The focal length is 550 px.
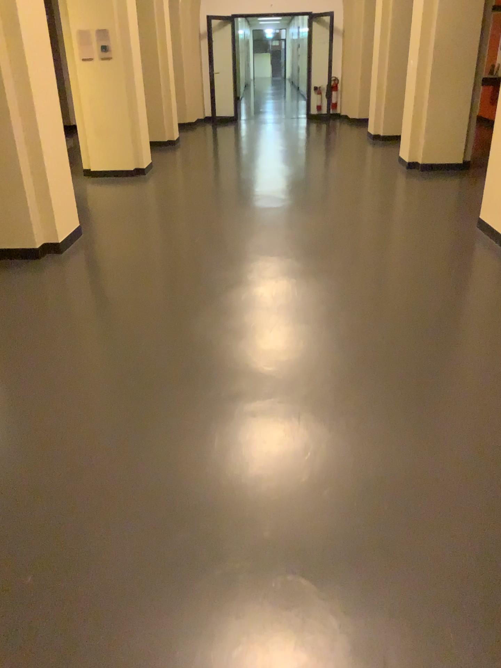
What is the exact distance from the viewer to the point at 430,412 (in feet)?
7.77

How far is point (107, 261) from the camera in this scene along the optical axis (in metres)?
4.27

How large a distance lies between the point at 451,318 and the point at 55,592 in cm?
249

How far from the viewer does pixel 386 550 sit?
1.72 meters

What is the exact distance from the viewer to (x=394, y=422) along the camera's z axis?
2.31 m

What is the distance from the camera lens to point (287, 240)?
4.62m

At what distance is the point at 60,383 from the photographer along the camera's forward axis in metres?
2.66

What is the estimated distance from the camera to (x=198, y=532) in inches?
70.9

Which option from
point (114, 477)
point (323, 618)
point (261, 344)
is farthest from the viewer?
point (261, 344)

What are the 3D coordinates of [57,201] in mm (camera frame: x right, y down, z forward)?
(-1533, -1004, 4410)

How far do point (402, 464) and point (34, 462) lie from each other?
1.41 meters

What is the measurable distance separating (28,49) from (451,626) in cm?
422

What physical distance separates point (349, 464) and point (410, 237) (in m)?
2.94

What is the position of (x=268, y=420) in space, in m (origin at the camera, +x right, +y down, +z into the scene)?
(0.08, 0.40, 2.36)

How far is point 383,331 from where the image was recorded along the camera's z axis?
10.1ft

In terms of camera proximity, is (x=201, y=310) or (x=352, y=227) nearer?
(x=201, y=310)

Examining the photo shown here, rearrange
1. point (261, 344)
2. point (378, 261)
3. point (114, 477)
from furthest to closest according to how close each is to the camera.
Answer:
point (378, 261) → point (261, 344) → point (114, 477)

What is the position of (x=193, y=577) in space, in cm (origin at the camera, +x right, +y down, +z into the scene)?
(-17, 74, 165)

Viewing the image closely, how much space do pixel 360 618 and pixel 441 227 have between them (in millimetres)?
3899

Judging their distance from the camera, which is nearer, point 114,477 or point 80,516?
point 80,516

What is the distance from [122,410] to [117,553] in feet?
2.68

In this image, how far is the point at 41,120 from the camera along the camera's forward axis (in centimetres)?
414

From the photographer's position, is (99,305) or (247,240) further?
(247,240)
